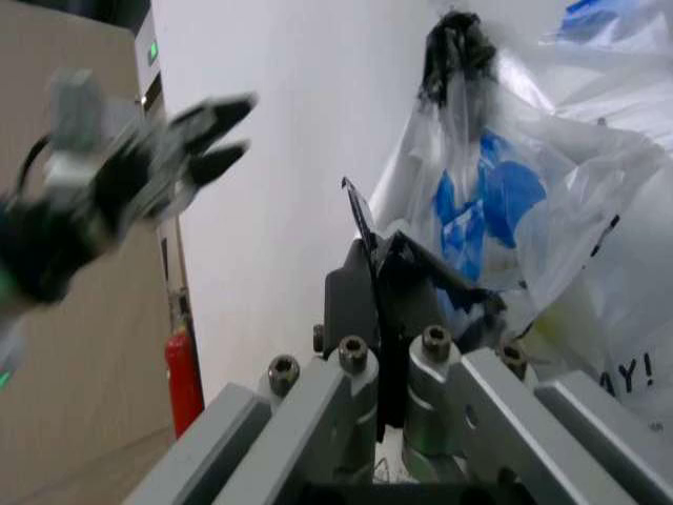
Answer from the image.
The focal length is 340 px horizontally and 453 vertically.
Question: How far does the surface at (128, 86) lie from the point of view of this shot? No need to be exact.
Answer: 7 feet.

Question: What is the distance between the camera and the surface at (114, 473)? No need to be exact.
Answer: 5 feet.

Question: Of the surface at (86, 354) and the surface at (498, 100), which lies nearer to the camera?
Answer: The surface at (498, 100).

Question: Which one is closer to the lens, the surface at (447, 118) or the surface at (196, 133), in this image?
Answer: The surface at (196, 133).

Question: Based on this photo, what's the distance between the surface at (62, 431) and the surface at (447, 118)? No need to be exact.
Answer: 7 feet.

Question: Tell me the distance from the viewpoint to the surface at (62, 431). No need to be exact.
Answer: 5 feet.

Question: How far is the surface at (498, 100) to the surface at (128, 86)? No need to be exact.
Answer: 8 feet.

